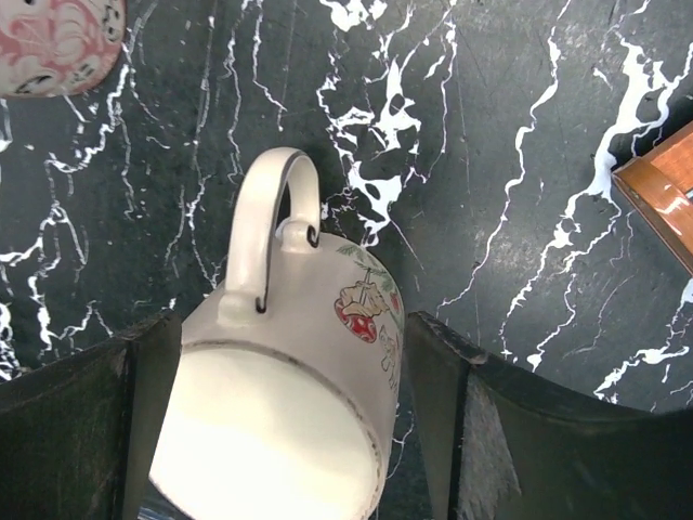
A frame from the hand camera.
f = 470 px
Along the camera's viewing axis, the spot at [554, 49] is eight inches out.
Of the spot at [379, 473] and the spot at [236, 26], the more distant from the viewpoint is the spot at [236, 26].
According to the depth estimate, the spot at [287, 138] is nine inches from the camera.
